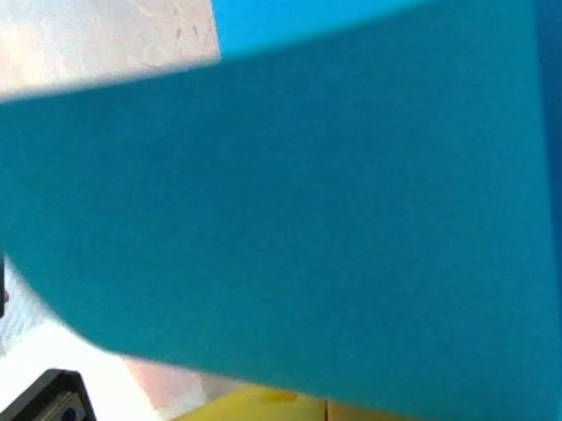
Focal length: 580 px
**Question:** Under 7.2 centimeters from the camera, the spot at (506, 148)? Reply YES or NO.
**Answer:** YES

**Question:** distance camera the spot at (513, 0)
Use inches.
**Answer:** 1.7 inches

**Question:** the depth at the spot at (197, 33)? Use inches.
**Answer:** 3.7 inches

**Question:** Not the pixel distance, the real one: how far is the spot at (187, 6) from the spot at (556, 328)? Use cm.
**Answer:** 7.3 centimeters

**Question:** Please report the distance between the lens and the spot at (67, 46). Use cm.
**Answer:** 14.8 centimeters

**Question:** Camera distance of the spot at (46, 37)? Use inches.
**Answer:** 6.2 inches

